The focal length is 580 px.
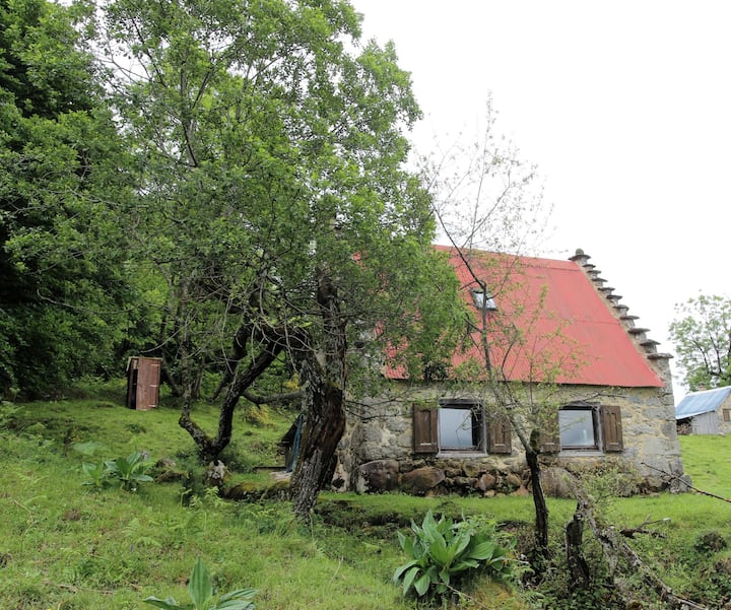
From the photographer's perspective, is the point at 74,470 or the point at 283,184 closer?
the point at 283,184

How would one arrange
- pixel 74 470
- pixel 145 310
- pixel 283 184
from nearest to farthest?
pixel 283 184
pixel 74 470
pixel 145 310

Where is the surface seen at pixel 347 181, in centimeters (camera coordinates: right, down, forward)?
(-21, -149, 695)

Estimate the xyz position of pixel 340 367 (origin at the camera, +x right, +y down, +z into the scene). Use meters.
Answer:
(-0.38, 0.95, 8.71)

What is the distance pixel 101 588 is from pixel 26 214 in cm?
644

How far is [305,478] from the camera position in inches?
324

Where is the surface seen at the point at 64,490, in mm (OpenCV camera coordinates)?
(-3685, 2274, 7059)

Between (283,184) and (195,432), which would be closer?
(283,184)

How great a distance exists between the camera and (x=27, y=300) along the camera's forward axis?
10992 mm

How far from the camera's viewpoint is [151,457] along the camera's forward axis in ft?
42.1

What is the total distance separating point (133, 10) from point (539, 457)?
11.6 m

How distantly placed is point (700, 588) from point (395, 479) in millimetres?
5894

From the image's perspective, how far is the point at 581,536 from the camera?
290 inches

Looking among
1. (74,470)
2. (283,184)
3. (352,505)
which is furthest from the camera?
(352,505)

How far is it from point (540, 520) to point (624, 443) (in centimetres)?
711

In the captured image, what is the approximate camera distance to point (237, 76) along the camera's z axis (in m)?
7.86

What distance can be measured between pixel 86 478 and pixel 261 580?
3.65 meters

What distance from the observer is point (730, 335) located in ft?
127

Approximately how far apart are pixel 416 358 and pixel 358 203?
3349mm

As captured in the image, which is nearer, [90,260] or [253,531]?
[253,531]

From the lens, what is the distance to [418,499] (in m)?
11.4

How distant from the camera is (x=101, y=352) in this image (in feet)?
48.6

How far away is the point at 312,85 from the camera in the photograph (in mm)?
8914
